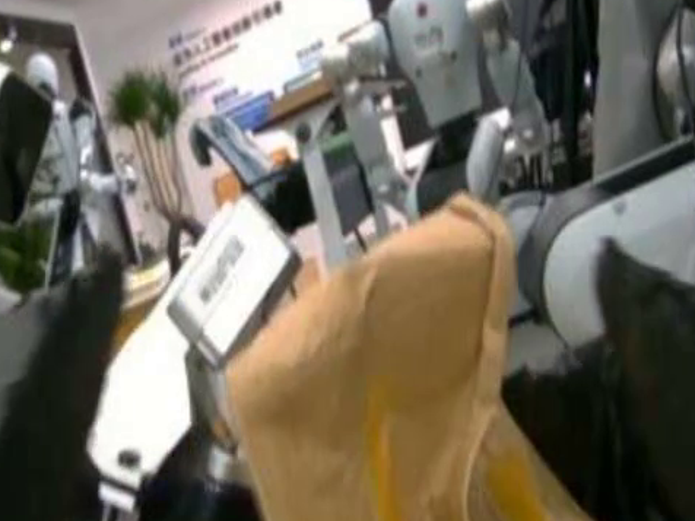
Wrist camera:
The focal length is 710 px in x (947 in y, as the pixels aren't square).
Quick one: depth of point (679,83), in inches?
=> 43.6 inches.
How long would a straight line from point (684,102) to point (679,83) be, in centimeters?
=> 2.6 centimeters.
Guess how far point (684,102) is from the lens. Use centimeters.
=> 112.1 centimeters.
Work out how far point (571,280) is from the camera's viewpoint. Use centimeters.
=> 82.4 centimeters.
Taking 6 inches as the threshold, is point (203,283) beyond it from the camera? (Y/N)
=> Y.
